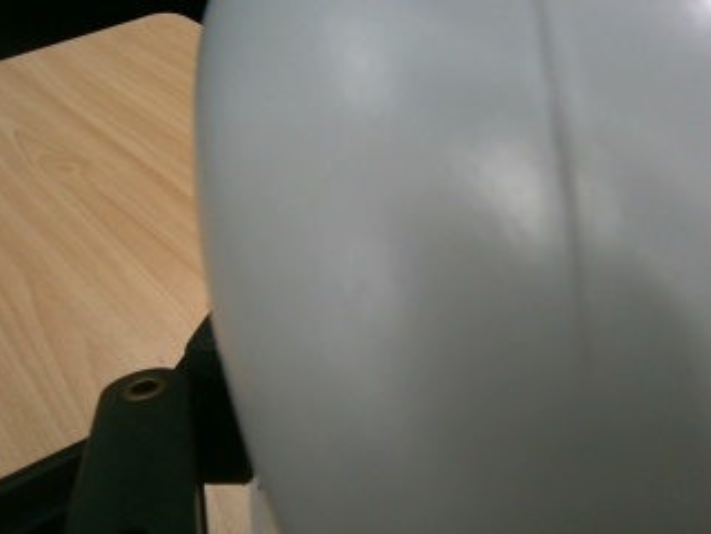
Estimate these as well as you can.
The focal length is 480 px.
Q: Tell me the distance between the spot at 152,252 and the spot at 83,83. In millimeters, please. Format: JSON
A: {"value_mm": 204}
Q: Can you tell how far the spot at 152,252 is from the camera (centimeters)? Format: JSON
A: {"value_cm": 28.4}
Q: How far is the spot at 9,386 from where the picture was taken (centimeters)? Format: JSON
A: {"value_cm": 22.8}
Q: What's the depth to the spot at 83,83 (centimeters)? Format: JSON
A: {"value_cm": 39.4}
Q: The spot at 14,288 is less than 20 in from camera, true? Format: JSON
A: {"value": true}
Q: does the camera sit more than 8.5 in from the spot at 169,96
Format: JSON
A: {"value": true}
